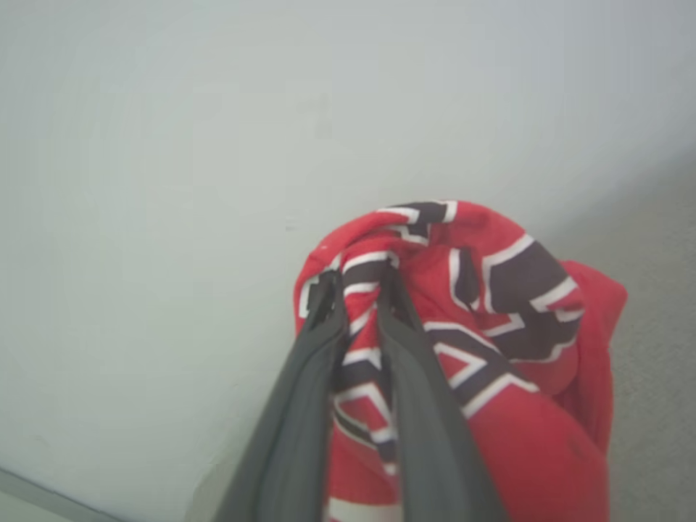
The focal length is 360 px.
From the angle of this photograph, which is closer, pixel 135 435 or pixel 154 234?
pixel 154 234

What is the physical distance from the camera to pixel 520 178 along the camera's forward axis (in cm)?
50.0

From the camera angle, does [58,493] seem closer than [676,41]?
No

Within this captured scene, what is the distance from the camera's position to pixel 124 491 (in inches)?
26.64

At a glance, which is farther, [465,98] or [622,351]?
[465,98]

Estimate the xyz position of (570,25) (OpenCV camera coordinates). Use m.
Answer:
(0.284, -0.302, 0.412)

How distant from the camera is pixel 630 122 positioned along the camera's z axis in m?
0.484

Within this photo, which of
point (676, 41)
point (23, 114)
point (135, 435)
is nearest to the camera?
point (23, 114)

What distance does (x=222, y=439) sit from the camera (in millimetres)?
649

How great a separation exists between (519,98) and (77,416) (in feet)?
2.653

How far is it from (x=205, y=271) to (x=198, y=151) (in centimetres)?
16.0

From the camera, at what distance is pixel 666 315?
324 mm

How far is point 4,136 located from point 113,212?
12.8 cm

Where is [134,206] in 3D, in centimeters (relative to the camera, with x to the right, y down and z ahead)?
(-25.8, -6.7, 44.5)

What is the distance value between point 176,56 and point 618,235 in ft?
2.282

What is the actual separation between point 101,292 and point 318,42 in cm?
42.0

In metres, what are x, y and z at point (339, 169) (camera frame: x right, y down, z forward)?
(-0.010, -0.119, 0.459)

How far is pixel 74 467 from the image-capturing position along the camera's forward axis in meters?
0.630

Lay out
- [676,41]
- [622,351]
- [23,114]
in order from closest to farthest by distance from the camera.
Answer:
[622,351] → [23,114] → [676,41]

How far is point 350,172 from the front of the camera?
461 mm

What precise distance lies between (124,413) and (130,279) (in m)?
0.252

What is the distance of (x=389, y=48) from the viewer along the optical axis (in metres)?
0.401

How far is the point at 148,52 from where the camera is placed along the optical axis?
374mm
